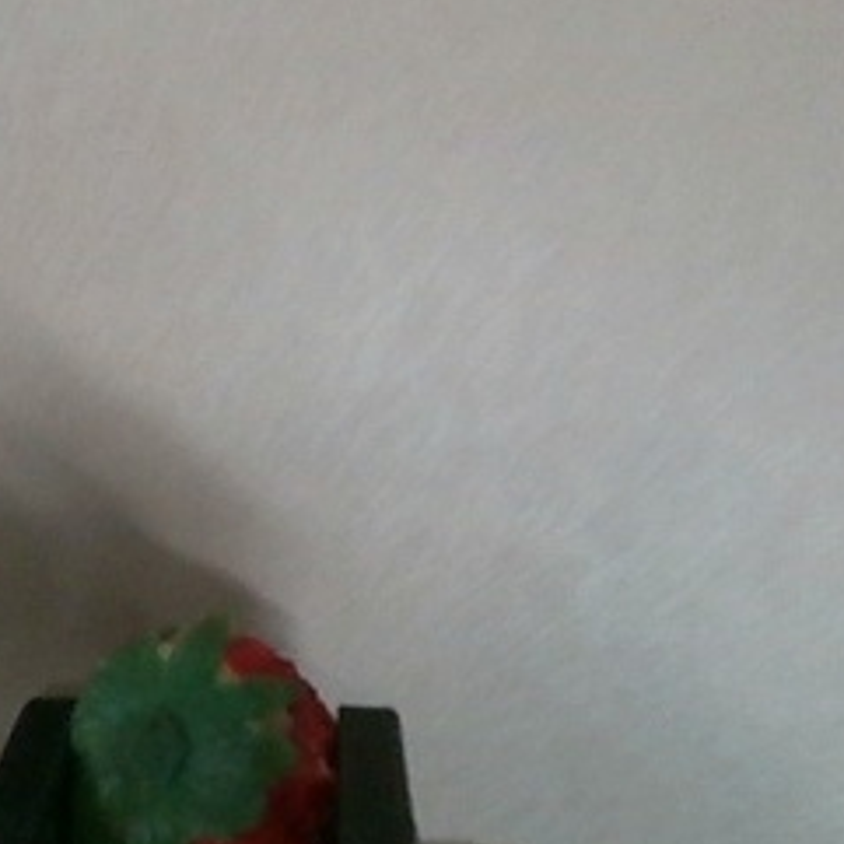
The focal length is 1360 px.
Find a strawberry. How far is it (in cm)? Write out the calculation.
Location: (201, 730)
Endpoints: (78, 779), (334, 779)
Size in pixels = 334 − 78 = 256 px
True size ≈ 2.6 cm
Distance from the camera = focal length × true size ÷ size in pixels = 1360 × 2.6 ÷ 256 = 13.8 cm
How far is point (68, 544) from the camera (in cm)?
16.0
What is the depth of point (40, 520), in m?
0.16
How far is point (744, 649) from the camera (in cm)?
18.4
